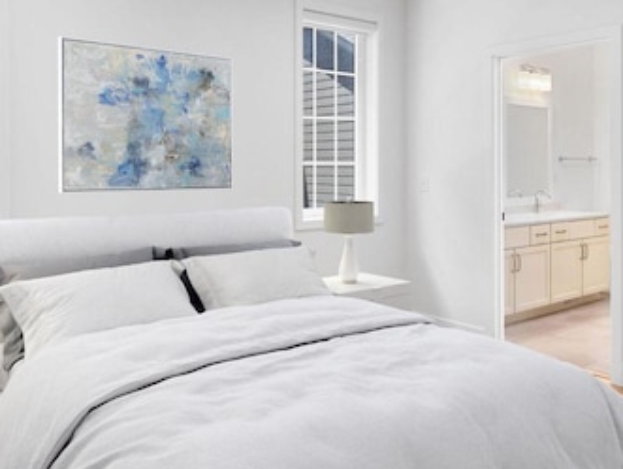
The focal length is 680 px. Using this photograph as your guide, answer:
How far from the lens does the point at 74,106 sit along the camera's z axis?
358 centimetres

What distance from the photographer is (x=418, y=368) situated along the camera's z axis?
7.62 ft

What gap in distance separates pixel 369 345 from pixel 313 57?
9.46ft

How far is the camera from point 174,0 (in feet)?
12.9

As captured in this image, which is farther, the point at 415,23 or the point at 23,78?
the point at 415,23

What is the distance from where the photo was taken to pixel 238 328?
260 centimetres

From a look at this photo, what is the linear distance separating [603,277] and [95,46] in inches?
199

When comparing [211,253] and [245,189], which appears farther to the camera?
[245,189]

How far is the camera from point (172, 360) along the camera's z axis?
89.0 inches

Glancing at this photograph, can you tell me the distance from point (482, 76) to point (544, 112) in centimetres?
212

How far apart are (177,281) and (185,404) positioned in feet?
4.11

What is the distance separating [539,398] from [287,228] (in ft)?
7.24

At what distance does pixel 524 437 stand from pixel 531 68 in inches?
199

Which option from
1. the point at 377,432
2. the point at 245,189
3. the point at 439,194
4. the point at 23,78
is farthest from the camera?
the point at 439,194

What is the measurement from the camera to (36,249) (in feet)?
10.6

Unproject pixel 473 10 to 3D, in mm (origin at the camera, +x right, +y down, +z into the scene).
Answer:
(1156, -1606, 4774)

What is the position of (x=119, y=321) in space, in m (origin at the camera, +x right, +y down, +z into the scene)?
(-0.78, 0.35, 2.77)

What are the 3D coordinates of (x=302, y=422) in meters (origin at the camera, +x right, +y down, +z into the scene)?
(-0.03, 0.49, 1.84)

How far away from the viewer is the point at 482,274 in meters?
4.92

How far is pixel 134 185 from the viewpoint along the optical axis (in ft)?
12.6

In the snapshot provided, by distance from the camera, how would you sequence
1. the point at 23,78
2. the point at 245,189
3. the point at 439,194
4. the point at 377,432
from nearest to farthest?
the point at 377,432 → the point at 23,78 → the point at 245,189 → the point at 439,194

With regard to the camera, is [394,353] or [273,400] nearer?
[273,400]

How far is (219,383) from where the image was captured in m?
2.13
